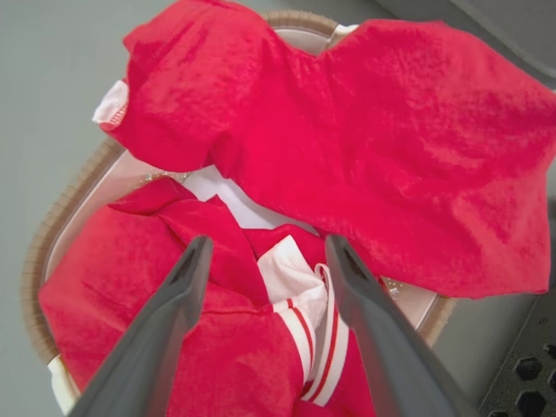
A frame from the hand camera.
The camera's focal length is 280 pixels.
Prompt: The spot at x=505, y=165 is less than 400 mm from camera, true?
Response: Yes.

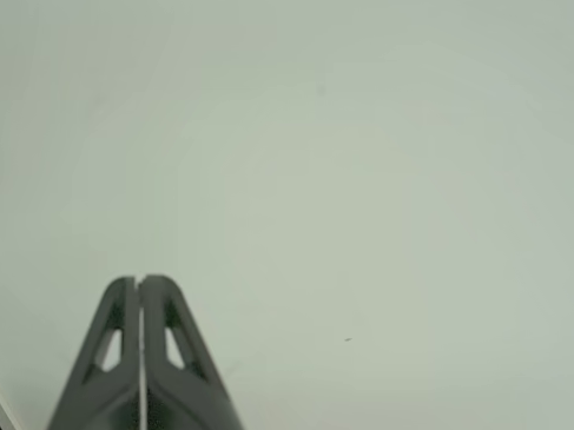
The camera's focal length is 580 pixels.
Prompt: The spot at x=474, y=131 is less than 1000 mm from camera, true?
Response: Yes.

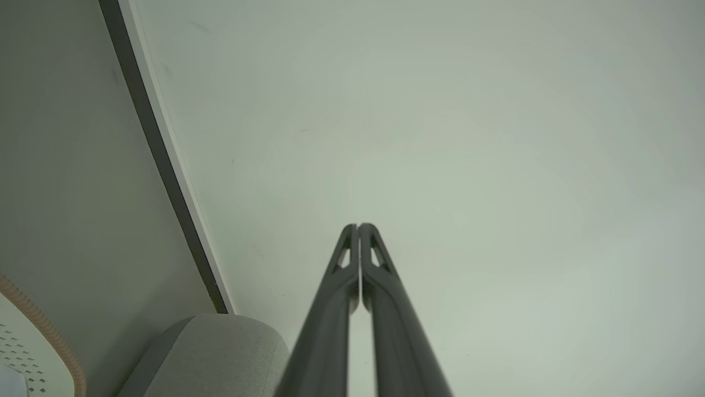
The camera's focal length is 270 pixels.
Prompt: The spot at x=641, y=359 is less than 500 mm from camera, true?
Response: No.

